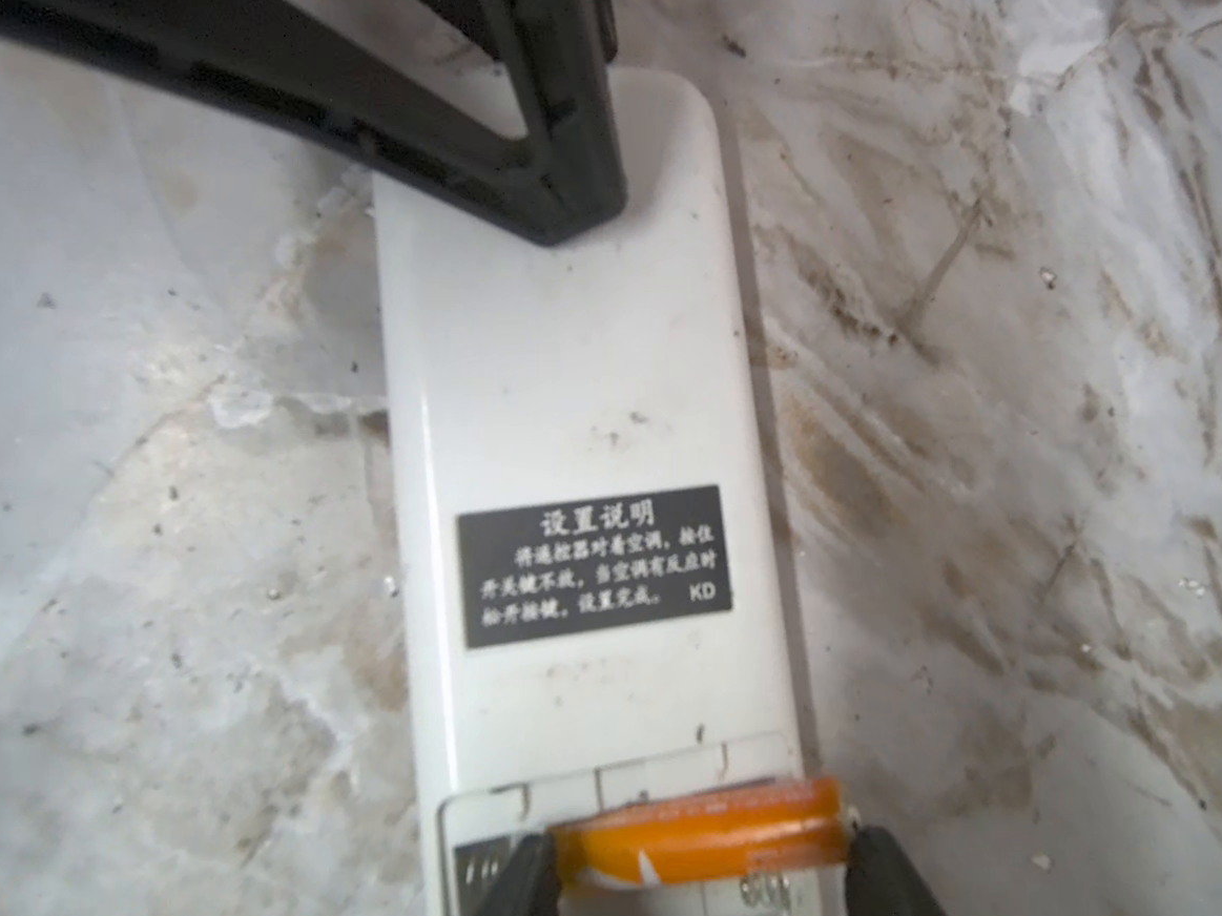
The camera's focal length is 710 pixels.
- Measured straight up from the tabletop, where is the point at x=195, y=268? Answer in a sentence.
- It's 0.0 cm up.
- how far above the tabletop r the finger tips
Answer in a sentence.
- I'd estimate 2.0 cm.
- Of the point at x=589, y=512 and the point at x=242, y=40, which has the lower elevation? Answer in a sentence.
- It's the point at x=589, y=512.
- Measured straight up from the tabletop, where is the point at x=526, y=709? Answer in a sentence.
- Its height is 1.9 cm.
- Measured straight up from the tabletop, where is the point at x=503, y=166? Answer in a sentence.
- Its height is 3.2 cm.
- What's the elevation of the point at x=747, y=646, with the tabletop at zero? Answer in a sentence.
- It's 1.8 cm up.
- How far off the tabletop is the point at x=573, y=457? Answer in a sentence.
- It's 1.8 cm up.
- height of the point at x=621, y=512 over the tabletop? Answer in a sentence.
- Its height is 1.9 cm.
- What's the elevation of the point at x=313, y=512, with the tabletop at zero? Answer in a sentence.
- Its height is 0.0 cm.
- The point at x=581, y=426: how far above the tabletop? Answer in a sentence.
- Its height is 1.8 cm.
